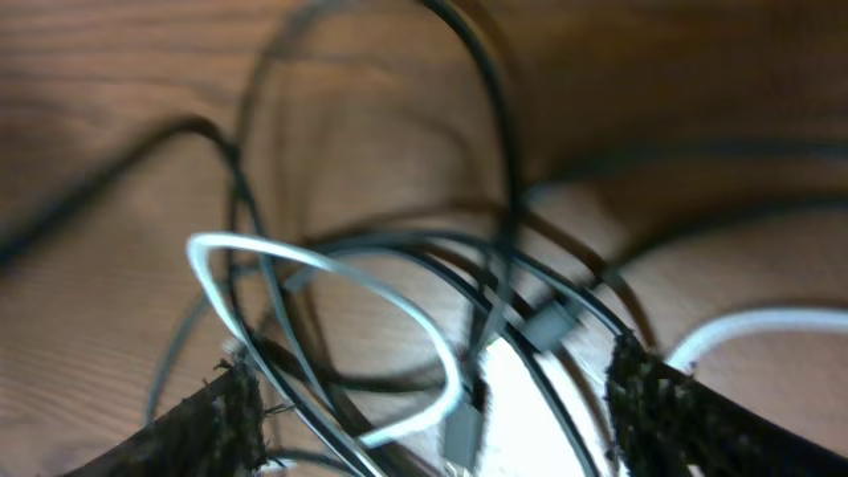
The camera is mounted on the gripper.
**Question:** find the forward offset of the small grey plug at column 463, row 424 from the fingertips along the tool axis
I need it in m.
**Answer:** 0.049 m.

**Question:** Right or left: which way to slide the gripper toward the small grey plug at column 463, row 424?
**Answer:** Right.

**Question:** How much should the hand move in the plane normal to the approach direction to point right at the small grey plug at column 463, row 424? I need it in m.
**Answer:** Right by 0.016 m, down by 0.064 m.

